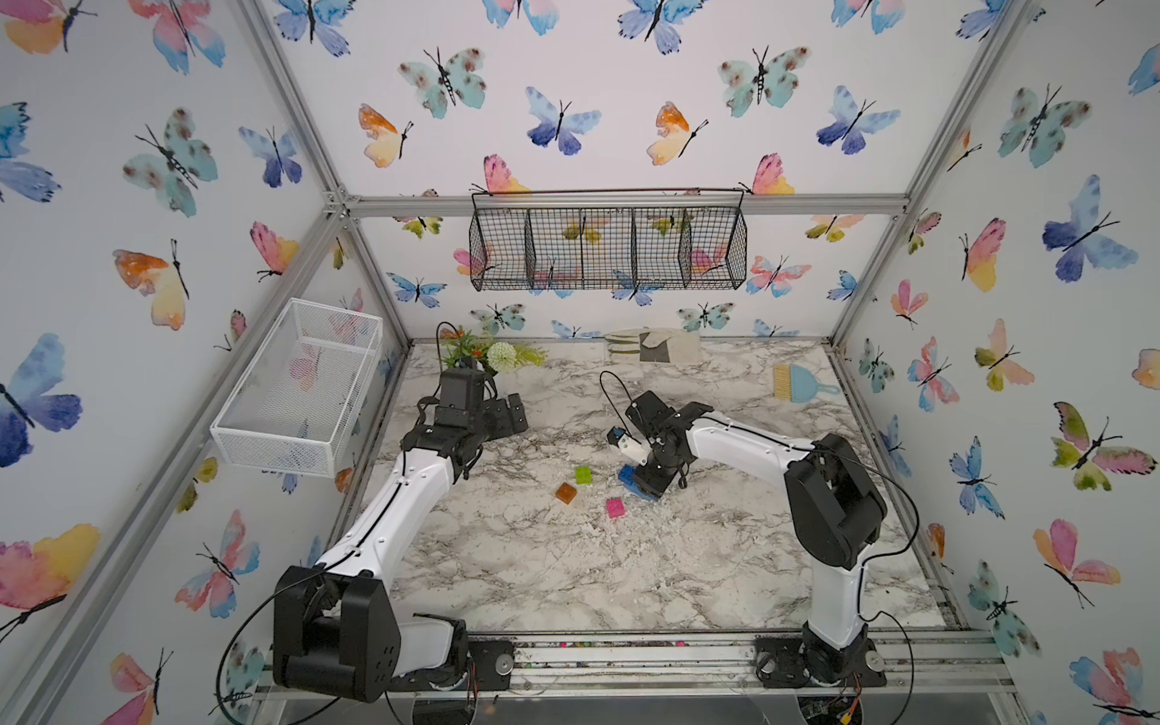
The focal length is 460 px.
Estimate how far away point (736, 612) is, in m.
0.812
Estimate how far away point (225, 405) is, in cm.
60.6
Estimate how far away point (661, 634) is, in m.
0.795
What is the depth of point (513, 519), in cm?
91.8
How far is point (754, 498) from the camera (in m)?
0.948
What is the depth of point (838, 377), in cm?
118.2
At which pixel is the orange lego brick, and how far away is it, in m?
(567, 493), 0.943 m
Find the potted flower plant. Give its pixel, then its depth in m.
(493, 356), 0.976 m
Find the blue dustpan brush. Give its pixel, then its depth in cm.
(792, 383), 114.0 cm
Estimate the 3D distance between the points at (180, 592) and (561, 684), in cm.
55.9
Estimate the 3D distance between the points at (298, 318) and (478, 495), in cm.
46.8
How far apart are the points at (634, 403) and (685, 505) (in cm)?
30.0
